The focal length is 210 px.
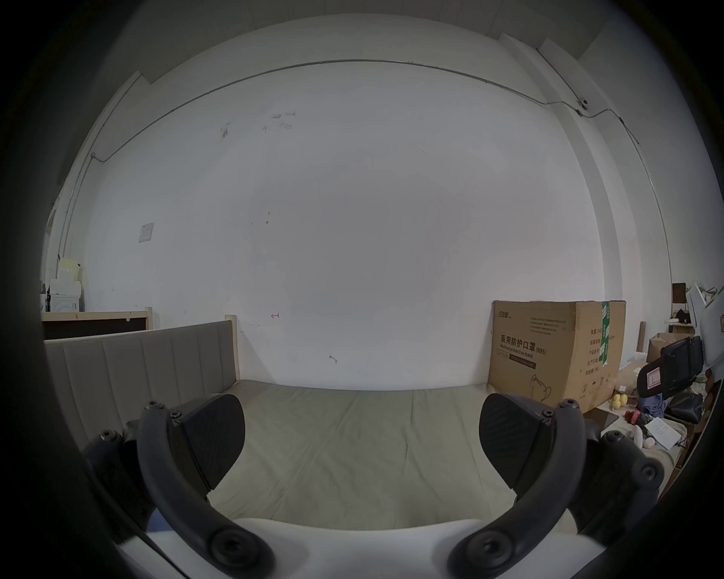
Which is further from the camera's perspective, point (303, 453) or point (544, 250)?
point (544, 250)

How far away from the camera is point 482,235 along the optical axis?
1129 mm

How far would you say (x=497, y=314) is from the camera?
106.7cm

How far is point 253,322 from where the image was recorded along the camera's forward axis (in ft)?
3.68

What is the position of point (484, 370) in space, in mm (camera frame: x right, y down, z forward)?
(736, 483, 1096)

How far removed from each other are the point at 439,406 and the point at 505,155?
172.0cm

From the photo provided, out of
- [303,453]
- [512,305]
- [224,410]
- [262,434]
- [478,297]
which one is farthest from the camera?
[478,297]

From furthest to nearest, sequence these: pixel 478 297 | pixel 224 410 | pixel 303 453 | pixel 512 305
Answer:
pixel 478 297, pixel 512 305, pixel 303 453, pixel 224 410

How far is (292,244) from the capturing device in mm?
1139

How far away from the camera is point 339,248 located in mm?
1135

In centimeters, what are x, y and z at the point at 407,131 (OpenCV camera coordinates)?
(30.1, -107.1, 116.8)

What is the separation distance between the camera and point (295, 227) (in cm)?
114.3

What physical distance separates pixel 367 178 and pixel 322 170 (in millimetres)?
282

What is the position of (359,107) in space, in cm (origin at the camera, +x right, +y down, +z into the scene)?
(-2.1, -133.2, 118.2)

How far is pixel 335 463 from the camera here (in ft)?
1.61

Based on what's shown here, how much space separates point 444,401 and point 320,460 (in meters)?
0.66

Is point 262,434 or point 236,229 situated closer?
point 262,434

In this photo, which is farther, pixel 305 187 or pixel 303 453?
pixel 305 187

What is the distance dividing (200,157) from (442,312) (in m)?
2.12

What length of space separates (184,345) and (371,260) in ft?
3.24

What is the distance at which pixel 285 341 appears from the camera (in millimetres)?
1116

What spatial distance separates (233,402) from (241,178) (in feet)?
5.08

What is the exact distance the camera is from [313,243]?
3.732ft
